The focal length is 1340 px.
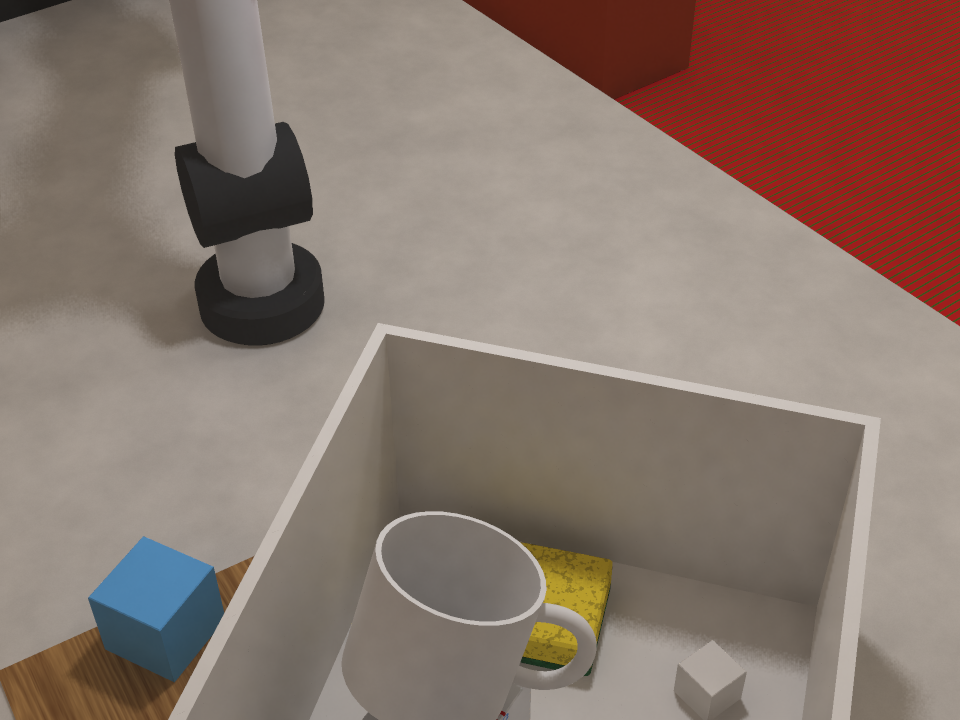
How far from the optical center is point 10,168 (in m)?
1.243

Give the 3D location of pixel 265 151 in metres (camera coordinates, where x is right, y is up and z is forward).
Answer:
(-0.156, 0.152, 0.972)

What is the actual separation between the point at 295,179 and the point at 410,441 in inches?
9.35

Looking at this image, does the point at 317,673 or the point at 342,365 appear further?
the point at 342,365

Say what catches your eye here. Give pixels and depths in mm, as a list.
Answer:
- block (157,608): 803 mm

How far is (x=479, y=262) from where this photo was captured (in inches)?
44.66

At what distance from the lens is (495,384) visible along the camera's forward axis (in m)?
0.811

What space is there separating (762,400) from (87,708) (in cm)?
44.6

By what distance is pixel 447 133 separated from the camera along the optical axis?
4.199 ft

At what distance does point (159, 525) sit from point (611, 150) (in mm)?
571

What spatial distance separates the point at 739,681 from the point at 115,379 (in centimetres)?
52.6

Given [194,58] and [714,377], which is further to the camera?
[714,377]

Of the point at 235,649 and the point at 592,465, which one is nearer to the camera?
the point at 235,649

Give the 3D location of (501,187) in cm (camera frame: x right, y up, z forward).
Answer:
(2.0, 15.7, 121.4)

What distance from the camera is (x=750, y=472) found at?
79.9 centimetres

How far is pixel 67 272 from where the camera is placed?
3.705 ft

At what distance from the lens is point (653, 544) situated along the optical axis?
2.845 feet

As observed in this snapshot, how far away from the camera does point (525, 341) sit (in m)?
1.060
